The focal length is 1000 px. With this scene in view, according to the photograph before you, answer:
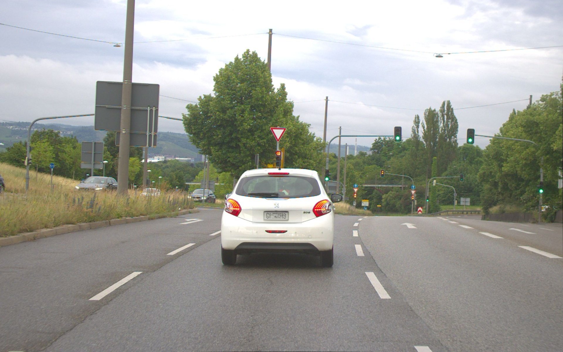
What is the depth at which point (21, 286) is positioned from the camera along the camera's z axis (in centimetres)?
1196

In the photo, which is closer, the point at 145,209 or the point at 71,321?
the point at 71,321

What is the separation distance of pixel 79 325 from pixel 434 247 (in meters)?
11.3

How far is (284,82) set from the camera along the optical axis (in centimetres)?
6245

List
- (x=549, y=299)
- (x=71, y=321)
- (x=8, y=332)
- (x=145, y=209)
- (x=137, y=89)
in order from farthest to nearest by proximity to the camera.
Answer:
(x=137, y=89), (x=145, y=209), (x=549, y=299), (x=71, y=321), (x=8, y=332)

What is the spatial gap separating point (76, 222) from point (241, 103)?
38819 millimetres

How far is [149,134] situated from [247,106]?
25.2 m

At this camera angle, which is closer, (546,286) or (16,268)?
(546,286)

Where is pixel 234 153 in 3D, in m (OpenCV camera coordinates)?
(-2.81, -1.14, 62.62)

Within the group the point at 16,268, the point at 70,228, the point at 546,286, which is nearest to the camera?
the point at 546,286

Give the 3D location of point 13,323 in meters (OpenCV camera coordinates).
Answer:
(-2.42, 1.37, 9.13)

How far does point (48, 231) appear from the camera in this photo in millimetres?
20495

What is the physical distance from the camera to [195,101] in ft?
209

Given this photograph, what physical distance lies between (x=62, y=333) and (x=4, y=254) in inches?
317

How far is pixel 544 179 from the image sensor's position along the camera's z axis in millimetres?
75584

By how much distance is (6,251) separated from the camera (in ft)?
55.7

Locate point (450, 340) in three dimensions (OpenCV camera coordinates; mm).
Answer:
(1458, 1427, 8586)

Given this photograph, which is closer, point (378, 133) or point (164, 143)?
point (164, 143)

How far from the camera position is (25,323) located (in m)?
9.11

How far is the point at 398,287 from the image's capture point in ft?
40.2

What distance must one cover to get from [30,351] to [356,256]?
951cm

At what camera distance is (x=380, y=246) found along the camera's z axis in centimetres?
1949

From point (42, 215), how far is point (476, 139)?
51.3 metres
